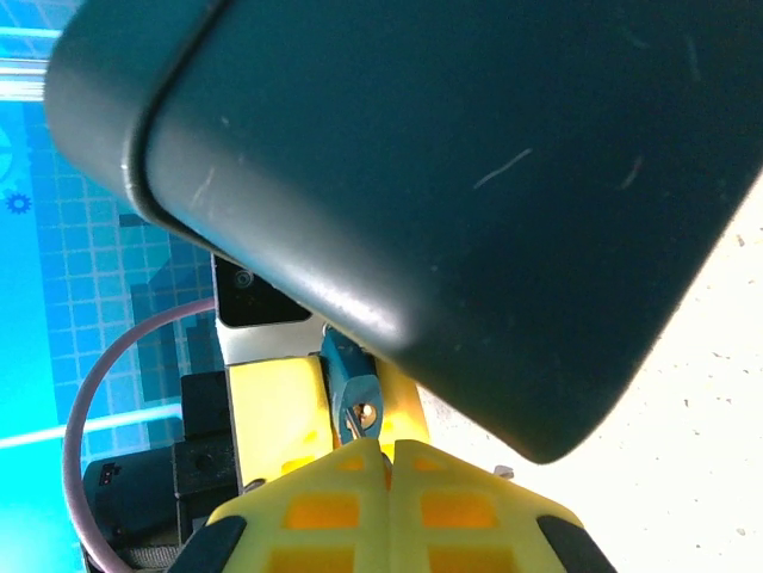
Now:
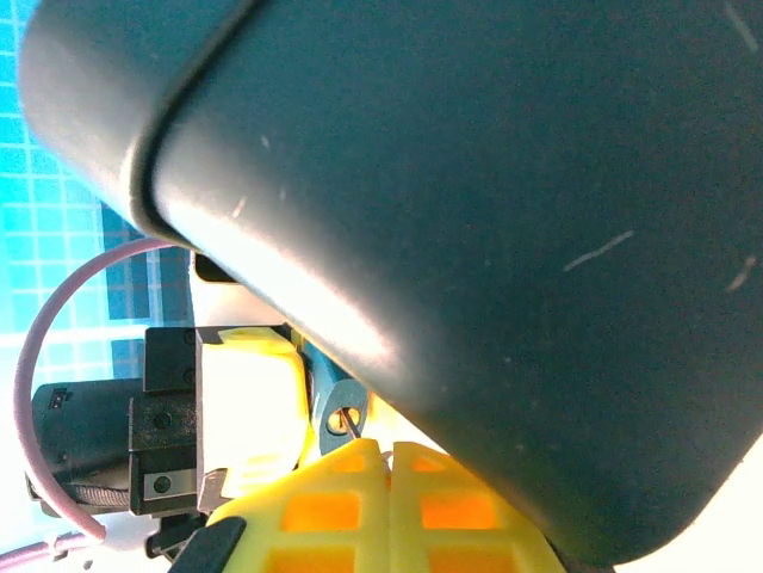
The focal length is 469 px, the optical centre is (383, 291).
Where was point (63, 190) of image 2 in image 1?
[96, 286]
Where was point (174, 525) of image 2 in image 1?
hidden
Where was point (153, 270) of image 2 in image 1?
[181, 349]
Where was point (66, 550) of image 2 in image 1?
out of view
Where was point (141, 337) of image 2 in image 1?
[175, 415]
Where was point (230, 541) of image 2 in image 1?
on the gripper
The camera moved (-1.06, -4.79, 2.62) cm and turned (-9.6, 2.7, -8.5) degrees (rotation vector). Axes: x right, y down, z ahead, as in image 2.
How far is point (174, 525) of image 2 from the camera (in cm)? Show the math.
Match in image 1: hidden, so can't triangulate
Depth ≈ 26.6 cm
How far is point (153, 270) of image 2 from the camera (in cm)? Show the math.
Match in image 1: (181, 349)
Lens distortion: small
Without the rotation = (181, 349) rotated by (9.6, -2.7, 8.5) degrees = (154, 238)
Disparity in y = 238 − 270 = -32 px
Pixels from centre = 238 − 291 = -53 px
Depth = (focal length × move down − pixels from centre × move ahead) ÷ disparity = (469 × (-4.79) − (-53) × 2.62) ÷ (-32) = (-2246.51 − (-138.86)) ÷ (-32) = -2107.65 ÷ (-32) = 65.9 cm
